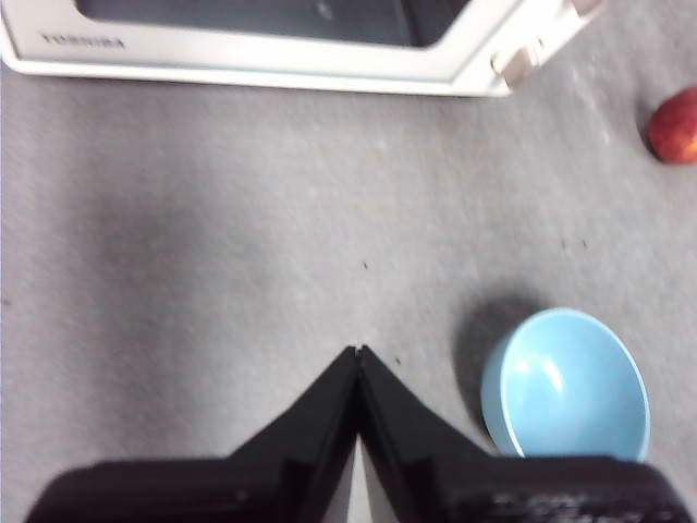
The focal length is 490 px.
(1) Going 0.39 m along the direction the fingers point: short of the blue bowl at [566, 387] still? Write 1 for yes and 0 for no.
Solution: 0
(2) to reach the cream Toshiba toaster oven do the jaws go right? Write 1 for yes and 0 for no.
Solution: 0
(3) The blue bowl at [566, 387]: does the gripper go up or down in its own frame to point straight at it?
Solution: down
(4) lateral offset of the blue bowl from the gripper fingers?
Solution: 0.160 m right
